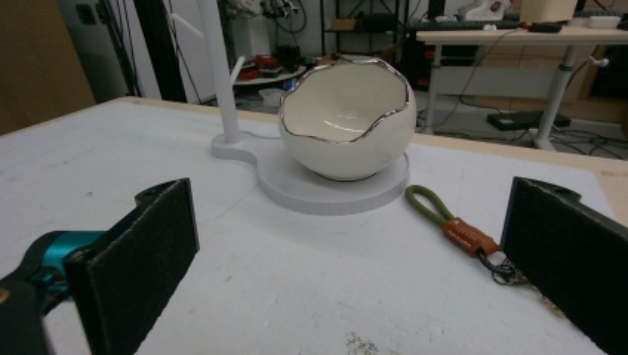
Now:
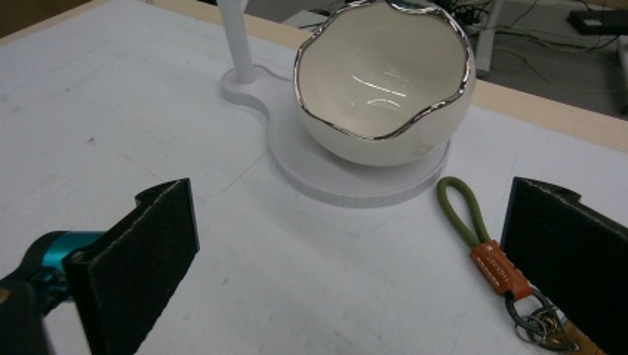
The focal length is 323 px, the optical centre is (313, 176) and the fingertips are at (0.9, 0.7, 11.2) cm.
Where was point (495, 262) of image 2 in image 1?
[463, 230]
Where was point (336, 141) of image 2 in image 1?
[318, 152]
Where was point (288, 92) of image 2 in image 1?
[271, 144]
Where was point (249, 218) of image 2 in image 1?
[246, 231]
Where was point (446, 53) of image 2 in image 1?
[389, 92]
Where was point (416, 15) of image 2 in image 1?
[364, 64]
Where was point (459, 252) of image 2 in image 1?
[434, 234]
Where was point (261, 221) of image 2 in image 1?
[257, 232]
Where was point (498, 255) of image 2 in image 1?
[465, 226]
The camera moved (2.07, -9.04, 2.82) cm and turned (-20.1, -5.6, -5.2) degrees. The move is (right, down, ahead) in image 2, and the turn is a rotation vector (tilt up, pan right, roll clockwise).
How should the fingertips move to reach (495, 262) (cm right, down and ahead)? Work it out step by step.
In image 1: (463, 230)
Lens distortion: small
With the camera's turn undone = (463, 230) rotated by (20.1, 5.6, 5.2) degrees = (502, 131)
Disparity in y = 131 − 262 = -131 px
Pixels from centre = 131 − 176 = -45 px
Depth = (focal length × move down − pixels from centre × move ahead) / disparity = (323 × (-9.04) − (-45) × 2.82) / (-131) = (-2919.92 − (-126.9)) / (-131) = -2793.02 / (-131) = 21.3 cm
Right of the camera = (x − centre x) × depth / focal length = (495 − 313) × 21.3 / 323 = 12.0 cm
Down from the camera = (y − centre y) × depth / focal length = (262 − 176) × 21.3 / 323 = 5.7 cm
From the fingertips = (right, down, depth) − fingertips = (12.0, 5.7, 21.3) − (0.9, 0.7, 11.2) = (11.1, 5.0, 10.1) cm
Between the fingers? no
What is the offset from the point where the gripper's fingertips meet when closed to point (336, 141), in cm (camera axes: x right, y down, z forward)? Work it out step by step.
In image 1: (318, 152)
Lens distortion: small
With the camera's turn undone = (318, 152) rotated by (20.1, 5.6, 5.2) degrees = (360, 31)
Disparity in y = 31 − 141 = -110 px
Pixels from centre = 31 − 176 = -145 px
Depth = (focal length × move down − pixels from centre × move ahead) / disparity = (323 × (-9.04) − (-145) × 2.82) / (-110) = (-2919.92 − (-408.9)) / (-110) = -2511.02 / (-110) = 22.8 cm
Right of the camera = (x − centre x) × depth / focal length = (336 − 313) × 22.8 / 323 = 1.6 cm
Down from the camera = (y − centre y) × depth / focal length = (141 − 176) × 22.8 / 323 = -2.5 cm
From the fingertips = (right, down, depth) − fingertips = (1.6, -2.5, 22.8) − (0.9, 0.7, 11.2) = (0.7, -3.2, 11.6) cm
Between the fingers? no
